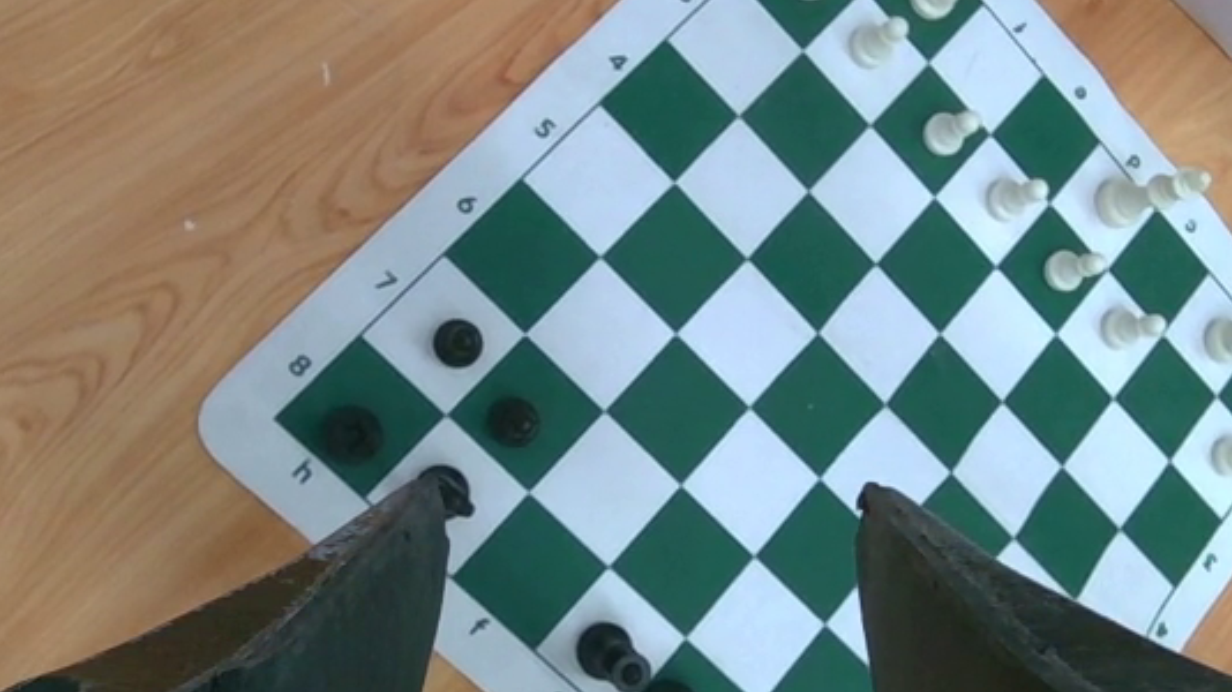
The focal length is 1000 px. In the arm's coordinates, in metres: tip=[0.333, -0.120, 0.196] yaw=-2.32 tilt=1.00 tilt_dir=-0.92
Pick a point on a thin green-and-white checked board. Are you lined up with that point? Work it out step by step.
Thin green-and-white checked board: pixel (780, 331)
Going straight down, the gripper lands at: (508, 489)
Gap right in the image ≈ 0.096 m
Gap up in the image ≈ 0.057 m
Image right, in the arm's axes = (cos(yaw), sin(yaw)) = (cos(-2.32), sin(-2.32)) = (-0.681, -0.732)
Image up, in the arm's axes = (-sin(yaw), cos(yaw)) = (0.732, -0.681)
Move = gap right * image right + gap up * image up = 0.096 * (-0.681, -0.732) + 0.057 * (0.732, -0.681) = (-0.024, -0.109) m
Goal = tip + move = (0.333, -0.120) + (-0.024, -0.109) = (0.309, -0.229) m
Distance to move = sqrt((-0.024)^2 + (-0.109)^2) = 0.112 m
Lined up (within 0.02 m)? 0.112 >= 0.02, so no
